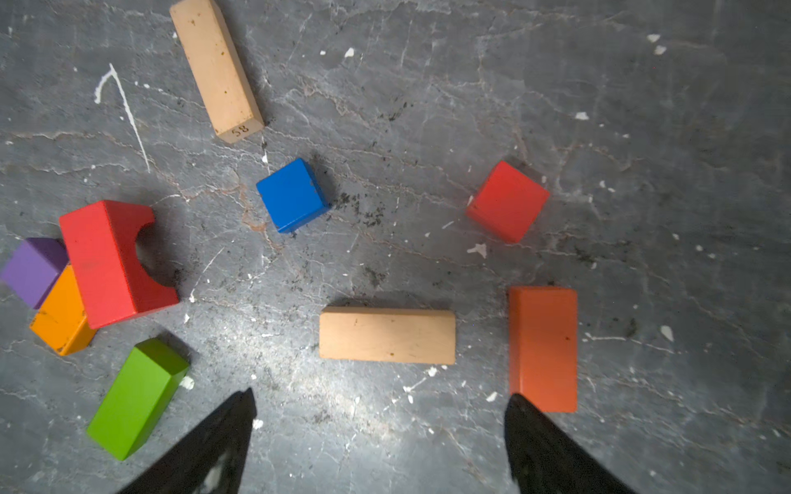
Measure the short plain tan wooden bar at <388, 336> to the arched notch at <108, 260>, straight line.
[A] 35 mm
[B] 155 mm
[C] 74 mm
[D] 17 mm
B
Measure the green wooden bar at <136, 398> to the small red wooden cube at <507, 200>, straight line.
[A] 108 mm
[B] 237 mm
B
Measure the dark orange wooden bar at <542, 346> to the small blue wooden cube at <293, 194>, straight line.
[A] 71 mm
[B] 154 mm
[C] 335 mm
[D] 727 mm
B
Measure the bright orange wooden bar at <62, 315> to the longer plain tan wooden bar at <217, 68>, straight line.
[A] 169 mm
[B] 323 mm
A
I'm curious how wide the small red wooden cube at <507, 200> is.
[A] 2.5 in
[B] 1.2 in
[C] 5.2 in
B
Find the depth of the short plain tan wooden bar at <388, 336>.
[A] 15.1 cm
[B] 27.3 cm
A
